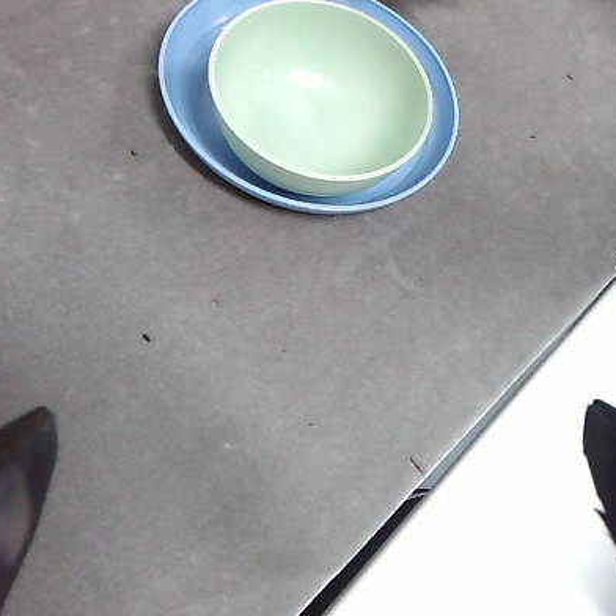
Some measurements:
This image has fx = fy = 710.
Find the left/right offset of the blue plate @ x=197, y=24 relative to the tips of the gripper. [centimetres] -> Left: 8.5 centimetres
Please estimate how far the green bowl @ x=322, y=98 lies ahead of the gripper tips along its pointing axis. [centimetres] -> Approximately 39.1 centimetres
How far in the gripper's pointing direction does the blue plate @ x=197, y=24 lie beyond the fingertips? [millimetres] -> Approximately 395 millimetres
